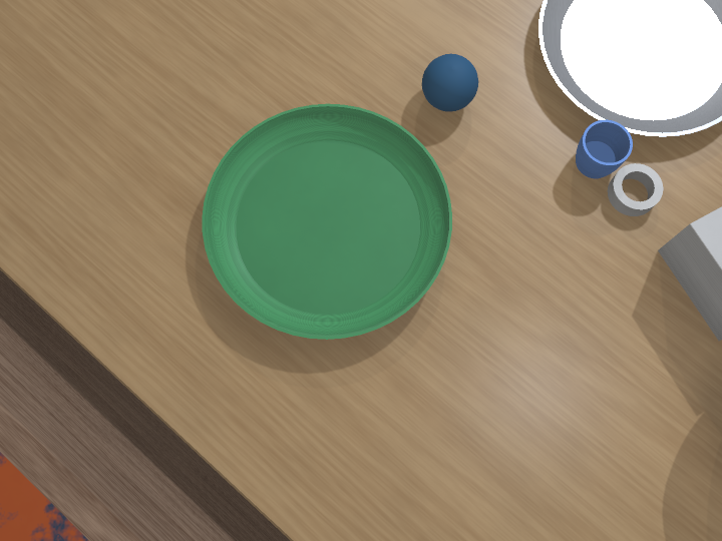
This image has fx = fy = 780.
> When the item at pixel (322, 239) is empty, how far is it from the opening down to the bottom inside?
24 mm
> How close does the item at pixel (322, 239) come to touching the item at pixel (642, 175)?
163 mm
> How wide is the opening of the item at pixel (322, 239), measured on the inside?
233 mm
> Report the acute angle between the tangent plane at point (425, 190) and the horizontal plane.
35 degrees
